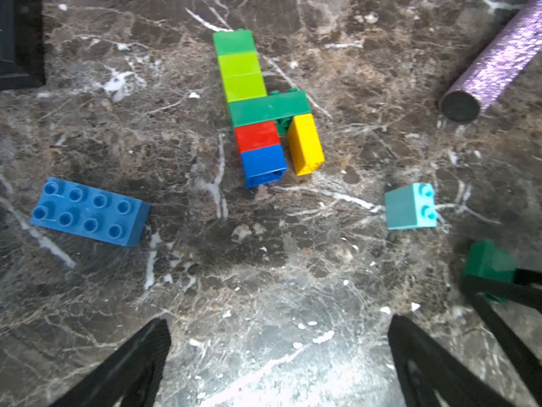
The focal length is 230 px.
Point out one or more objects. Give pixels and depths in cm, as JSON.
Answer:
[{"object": "lego assembly", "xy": [266, 109], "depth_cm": 17.6}, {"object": "light blue brick", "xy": [410, 208], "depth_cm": 17.9}, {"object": "loose blue brick", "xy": [90, 211], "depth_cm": 16.1}]

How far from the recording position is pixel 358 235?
203 millimetres

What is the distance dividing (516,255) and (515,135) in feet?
0.406

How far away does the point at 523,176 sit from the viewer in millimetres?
237

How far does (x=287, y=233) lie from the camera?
0.641ft

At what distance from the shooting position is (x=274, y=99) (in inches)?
7.01

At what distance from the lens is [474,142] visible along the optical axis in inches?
9.28

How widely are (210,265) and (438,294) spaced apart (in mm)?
203

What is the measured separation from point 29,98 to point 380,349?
346mm

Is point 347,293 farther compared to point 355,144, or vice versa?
point 355,144

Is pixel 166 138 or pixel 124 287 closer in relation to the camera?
pixel 124 287

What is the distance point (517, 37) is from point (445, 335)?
0.276 m

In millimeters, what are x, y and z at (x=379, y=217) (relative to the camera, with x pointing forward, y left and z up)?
(209, -100, -12)

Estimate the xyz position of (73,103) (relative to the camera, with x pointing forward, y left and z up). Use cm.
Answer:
(19.0, 16.4, 7.8)

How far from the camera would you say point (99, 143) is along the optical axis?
0.616 feet

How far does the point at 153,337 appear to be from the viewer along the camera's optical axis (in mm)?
87

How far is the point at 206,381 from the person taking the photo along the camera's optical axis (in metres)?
0.171

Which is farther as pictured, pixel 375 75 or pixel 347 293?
pixel 375 75
